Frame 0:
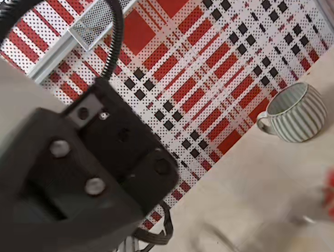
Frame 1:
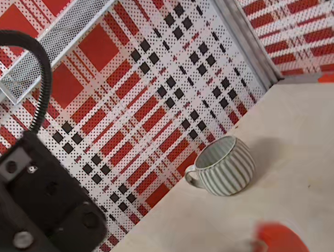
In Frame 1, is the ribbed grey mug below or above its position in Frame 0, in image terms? below
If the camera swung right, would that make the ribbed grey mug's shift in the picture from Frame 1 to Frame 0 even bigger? no
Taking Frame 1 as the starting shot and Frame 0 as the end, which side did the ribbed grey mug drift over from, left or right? left
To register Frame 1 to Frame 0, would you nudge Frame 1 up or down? up
